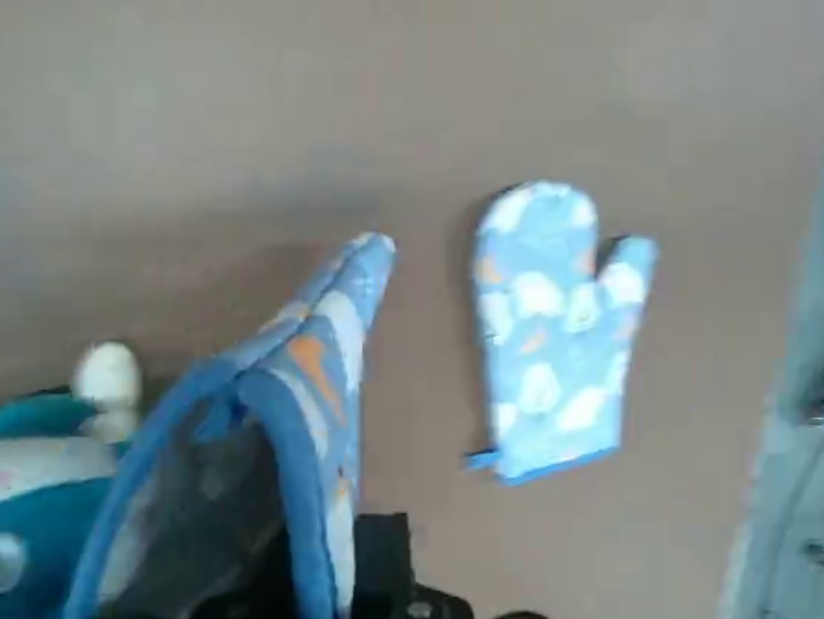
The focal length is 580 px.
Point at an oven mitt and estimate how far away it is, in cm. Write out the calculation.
Pixel: (556, 319)
Endpoints: (519, 483), (577, 192)
Span in pixels = sqrt((577 - 519)**2 + (483 - 192)**2) = 297 px
True span ~ 25.7 cm
Depth = focal length * true span / span in pixels = 580 * 25.7 / 297 = 50.2 cm
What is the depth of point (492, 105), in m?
0.427
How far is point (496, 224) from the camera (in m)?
0.434
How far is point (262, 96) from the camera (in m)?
0.376
